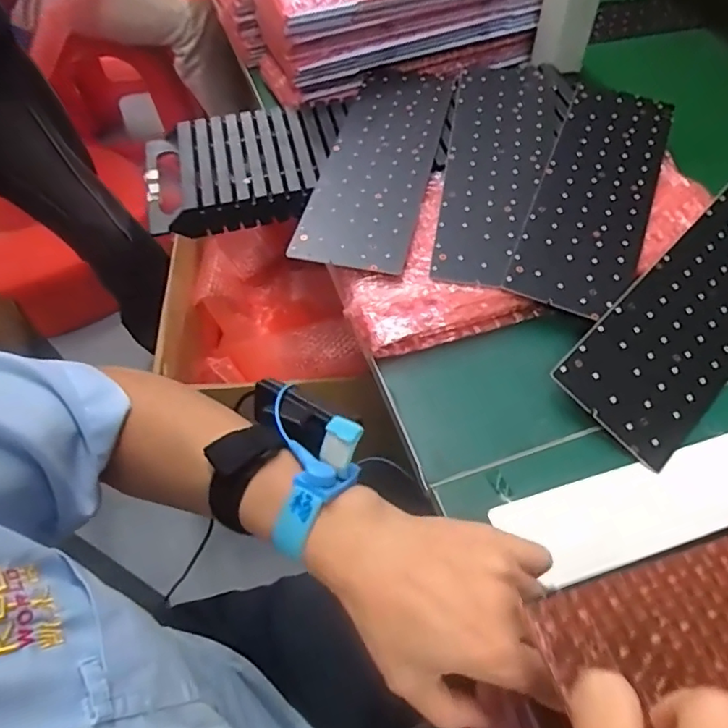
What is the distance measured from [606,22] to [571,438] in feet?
2.014

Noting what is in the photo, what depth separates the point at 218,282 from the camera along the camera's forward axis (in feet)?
3.433

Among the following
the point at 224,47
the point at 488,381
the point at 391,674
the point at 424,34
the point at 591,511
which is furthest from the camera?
the point at 224,47

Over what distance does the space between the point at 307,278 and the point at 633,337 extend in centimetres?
85.8

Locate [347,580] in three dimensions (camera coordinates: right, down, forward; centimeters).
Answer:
(-0.8, 10.9, 28.3)

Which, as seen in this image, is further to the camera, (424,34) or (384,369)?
(424,34)

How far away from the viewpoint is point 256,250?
1.161 meters

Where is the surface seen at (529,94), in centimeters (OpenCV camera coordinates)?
(16.3, -26.5, 55.2)

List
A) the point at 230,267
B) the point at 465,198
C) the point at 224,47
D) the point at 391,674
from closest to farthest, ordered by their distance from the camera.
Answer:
the point at 391,674 → the point at 465,198 → the point at 230,267 → the point at 224,47

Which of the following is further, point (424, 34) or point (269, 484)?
point (424, 34)

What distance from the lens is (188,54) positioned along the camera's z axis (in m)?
1.391

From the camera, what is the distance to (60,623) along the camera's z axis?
0.234m

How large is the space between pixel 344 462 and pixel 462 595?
0.090 metres

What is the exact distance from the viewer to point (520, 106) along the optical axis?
1.773ft

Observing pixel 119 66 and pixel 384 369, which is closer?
pixel 384 369

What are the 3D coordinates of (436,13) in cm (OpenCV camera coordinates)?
(7.5, -36.0, 57.6)

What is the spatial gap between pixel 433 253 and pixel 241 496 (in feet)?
0.827

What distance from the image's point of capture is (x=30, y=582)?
23.5cm

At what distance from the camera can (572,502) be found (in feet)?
1.174

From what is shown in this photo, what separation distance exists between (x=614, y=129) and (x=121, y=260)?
920 millimetres

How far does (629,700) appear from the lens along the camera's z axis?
19.5cm

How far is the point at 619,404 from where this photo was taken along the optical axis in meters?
0.381

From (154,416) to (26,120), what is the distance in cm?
71.8
